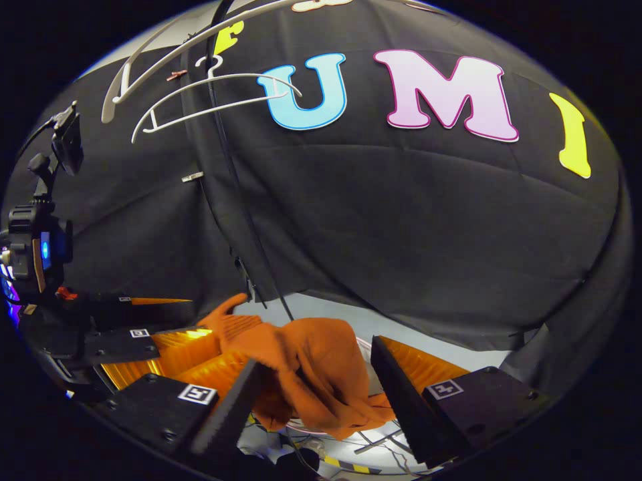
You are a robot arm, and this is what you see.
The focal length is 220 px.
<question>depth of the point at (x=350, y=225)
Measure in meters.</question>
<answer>0.716 meters</answer>
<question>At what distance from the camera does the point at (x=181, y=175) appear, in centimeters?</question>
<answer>80.2 centimeters</answer>
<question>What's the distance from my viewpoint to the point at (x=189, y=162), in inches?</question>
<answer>31.9 inches</answer>
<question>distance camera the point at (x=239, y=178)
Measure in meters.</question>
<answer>0.853 meters</answer>
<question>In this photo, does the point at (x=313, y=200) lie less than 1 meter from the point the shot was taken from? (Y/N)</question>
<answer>Y</answer>
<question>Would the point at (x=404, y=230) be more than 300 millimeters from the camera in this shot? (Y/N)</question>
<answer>Y</answer>
